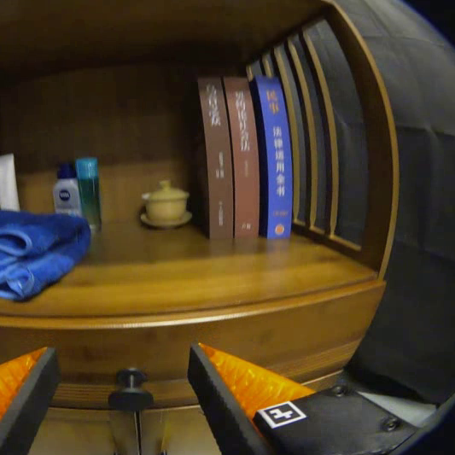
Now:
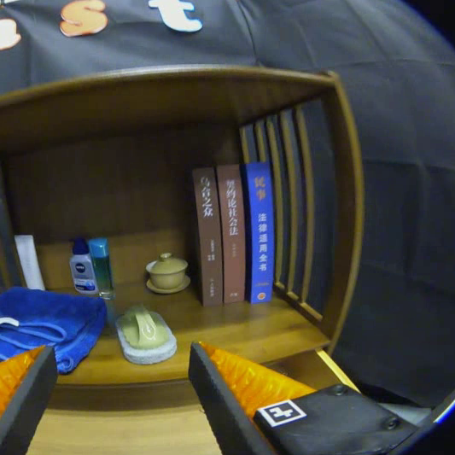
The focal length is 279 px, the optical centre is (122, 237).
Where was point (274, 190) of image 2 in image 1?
[288, 112]
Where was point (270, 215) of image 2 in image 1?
[285, 133]
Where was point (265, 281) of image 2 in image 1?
[283, 209]
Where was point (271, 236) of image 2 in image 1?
[287, 157]
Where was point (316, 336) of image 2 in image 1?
[356, 268]
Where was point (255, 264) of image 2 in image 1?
[271, 187]
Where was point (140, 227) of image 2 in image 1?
[136, 157]
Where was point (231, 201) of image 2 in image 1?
[241, 112]
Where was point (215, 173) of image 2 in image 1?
[222, 83]
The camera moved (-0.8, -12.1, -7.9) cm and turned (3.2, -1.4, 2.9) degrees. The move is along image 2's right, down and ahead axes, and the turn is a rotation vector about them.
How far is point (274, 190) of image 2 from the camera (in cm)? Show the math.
Same point in image 1: (288, 112)
Lens distortion: too large to triangulate
Estimated depth ≈ 41.1 cm
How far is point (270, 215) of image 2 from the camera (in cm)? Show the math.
Same point in image 1: (285, 133)
Lens distortion: too large to triangulate
Estimated depth ≈ 39.8 cm
